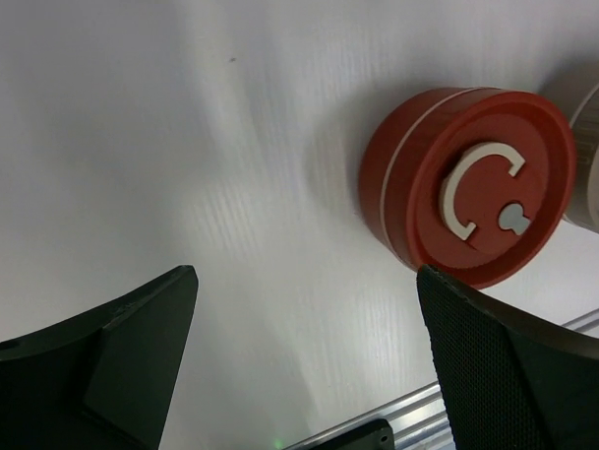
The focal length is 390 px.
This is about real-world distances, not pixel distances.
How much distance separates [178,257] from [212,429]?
14.9 cm

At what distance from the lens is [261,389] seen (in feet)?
0.955

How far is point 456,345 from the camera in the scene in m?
0.110

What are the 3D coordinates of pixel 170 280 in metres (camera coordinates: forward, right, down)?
(0.125, -0.042, 0.018)

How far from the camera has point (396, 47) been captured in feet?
0.741

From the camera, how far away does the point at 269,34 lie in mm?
201

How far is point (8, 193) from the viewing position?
189 mm

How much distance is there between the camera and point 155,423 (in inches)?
4.39

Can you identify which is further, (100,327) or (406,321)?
(406,321)

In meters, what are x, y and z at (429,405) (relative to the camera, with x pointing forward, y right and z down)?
(0.358, 0.122, 0.170)

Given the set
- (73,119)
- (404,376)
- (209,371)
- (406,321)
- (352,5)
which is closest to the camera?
(73,119)

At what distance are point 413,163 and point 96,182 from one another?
16.4 centimetres

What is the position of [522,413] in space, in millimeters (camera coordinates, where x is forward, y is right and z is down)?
(75, 44, 37)

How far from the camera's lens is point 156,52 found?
0.188 meters

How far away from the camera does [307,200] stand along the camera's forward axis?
0.801 ft

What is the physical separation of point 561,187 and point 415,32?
126mm

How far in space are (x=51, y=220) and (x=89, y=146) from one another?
4.5cm

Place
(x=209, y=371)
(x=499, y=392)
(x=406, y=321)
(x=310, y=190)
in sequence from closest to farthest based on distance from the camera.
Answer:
(x=499, y=392) < (x=310, y=190) < (x=209, y=371) < (x=406, y=321)

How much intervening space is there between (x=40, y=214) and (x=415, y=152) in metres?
0.195

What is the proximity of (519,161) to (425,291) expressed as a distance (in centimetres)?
11.5

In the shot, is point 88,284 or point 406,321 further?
point 406,321

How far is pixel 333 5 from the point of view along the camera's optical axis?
0.206 m

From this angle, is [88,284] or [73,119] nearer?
[73,119]
